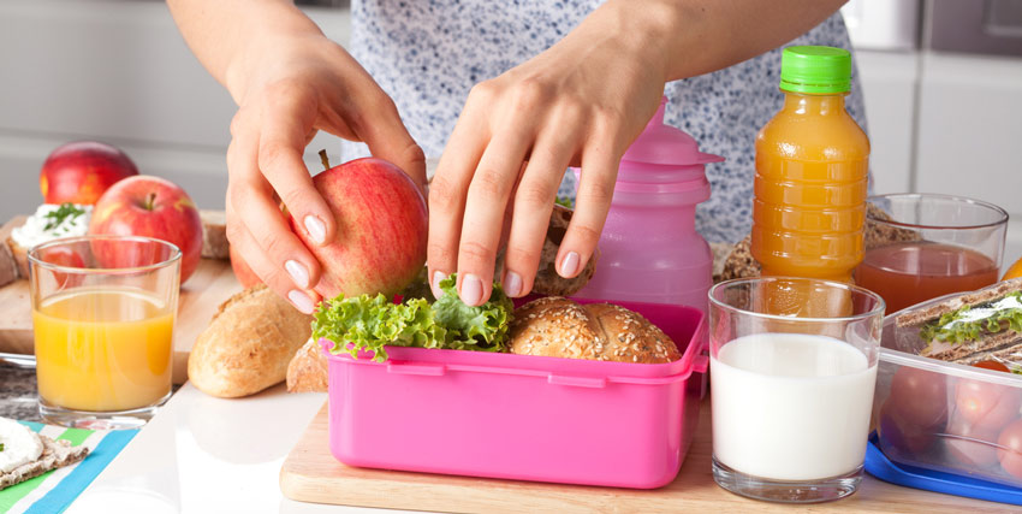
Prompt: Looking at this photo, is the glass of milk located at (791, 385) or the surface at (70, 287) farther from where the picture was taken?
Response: surface at (70, 287)

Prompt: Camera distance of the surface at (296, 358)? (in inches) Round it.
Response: 38

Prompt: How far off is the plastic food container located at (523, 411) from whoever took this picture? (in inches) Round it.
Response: 32

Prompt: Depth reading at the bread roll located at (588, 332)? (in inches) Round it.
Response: 32

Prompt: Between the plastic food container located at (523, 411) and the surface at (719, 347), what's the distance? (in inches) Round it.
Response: 4

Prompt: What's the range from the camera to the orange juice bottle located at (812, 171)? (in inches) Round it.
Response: 35

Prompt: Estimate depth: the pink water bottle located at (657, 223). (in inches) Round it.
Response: 36

